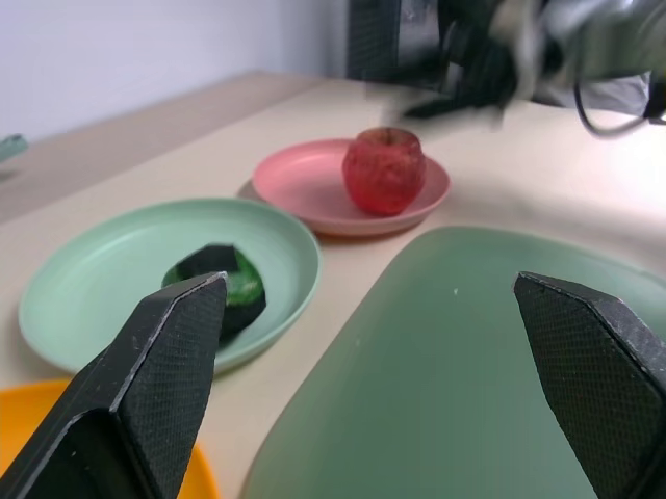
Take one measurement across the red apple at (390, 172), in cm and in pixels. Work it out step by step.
True span ≈ 7.3 cm
Opposite edges: (341, 172), (425, 172)
Apparent span = 425 - 341 = 84 px
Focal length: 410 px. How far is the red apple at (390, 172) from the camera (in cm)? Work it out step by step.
Distance from the camera = focal length · true span / apparent span = 410 · 7.3 / 84 = 35.6 cm
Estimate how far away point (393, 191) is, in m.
0.351
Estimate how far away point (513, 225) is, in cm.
36.7
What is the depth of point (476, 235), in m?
0.351
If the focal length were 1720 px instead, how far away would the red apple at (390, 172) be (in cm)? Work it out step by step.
Distance from the camera = focal length · true span / apparent span = 1720 · 7.3 / 84 = 149.5 cm
